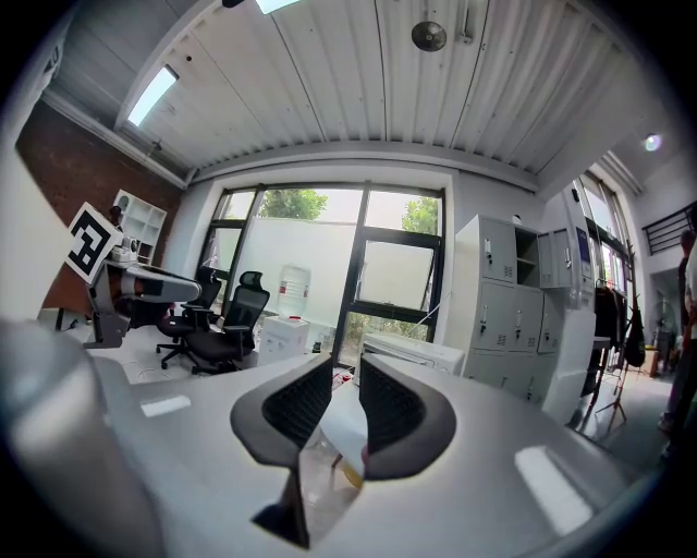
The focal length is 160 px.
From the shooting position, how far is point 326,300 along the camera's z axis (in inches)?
69.99

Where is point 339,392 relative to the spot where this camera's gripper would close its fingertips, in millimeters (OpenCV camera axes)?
(-17, 458, 515)

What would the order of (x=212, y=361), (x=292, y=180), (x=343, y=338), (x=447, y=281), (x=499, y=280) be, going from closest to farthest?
1. (x=499, y=280)
2. (x=212, y=361)
3. (x=447, y=281)
4. (x=343, y=338)
5. (x=292, y=180)

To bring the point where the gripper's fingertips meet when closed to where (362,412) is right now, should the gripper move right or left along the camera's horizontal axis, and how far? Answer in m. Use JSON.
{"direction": "right", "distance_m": 0.070}

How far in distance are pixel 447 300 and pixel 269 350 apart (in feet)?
5.02

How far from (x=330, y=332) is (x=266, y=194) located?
214.1 centimetres

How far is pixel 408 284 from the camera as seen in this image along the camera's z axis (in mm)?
1703

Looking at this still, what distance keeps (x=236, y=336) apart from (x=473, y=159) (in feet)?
9.13

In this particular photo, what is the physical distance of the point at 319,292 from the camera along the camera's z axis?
180.6cm

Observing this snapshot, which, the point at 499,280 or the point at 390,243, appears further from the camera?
the point at 390,243

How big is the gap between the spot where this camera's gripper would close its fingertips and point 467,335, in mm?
1111

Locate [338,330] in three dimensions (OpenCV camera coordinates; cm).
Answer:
(-6.8, 57.2, 161.2)

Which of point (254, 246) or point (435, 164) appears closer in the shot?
point (435, 164)

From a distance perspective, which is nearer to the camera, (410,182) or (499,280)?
(499,280)

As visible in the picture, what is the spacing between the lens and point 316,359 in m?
0.09

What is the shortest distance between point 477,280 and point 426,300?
823 millimetres

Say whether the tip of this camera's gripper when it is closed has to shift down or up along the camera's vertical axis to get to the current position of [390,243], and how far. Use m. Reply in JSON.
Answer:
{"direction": "up", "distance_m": 0.387}

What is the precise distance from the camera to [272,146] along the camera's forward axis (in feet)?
5.73

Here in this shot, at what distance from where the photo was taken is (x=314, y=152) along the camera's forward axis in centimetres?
162.5

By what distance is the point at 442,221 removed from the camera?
1568 mm

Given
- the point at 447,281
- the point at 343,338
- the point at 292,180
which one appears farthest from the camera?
the point at 292,180

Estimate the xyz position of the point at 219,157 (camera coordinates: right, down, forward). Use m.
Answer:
(-1.963, -1.824, 1.898)

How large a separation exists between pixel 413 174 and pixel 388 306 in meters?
1.42

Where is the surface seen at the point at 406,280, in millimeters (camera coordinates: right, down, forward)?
(664, 72, 1712)

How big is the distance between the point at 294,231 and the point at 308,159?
896mm

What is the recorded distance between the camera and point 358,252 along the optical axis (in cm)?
171.5

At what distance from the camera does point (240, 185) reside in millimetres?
2250
